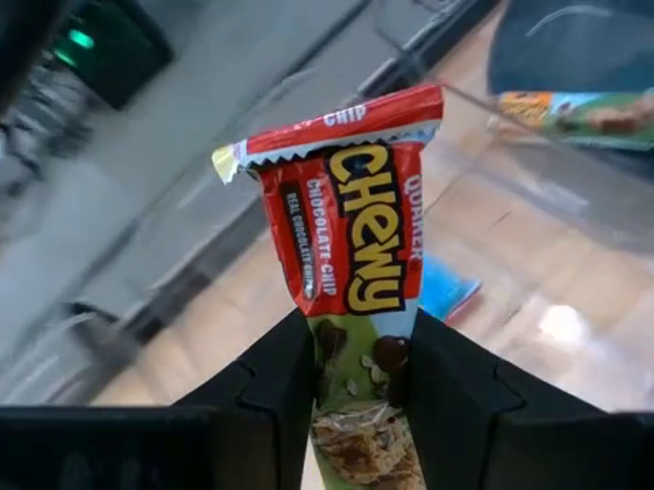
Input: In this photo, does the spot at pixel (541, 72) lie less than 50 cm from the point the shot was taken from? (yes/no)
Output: Yes
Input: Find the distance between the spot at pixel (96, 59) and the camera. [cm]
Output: 232.7 cm
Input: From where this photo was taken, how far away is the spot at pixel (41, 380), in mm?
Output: 354 mm
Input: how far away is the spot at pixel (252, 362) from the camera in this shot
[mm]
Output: 73 mm
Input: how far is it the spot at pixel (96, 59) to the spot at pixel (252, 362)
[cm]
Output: 275.8 cm
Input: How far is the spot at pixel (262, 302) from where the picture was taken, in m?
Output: 0.331 m
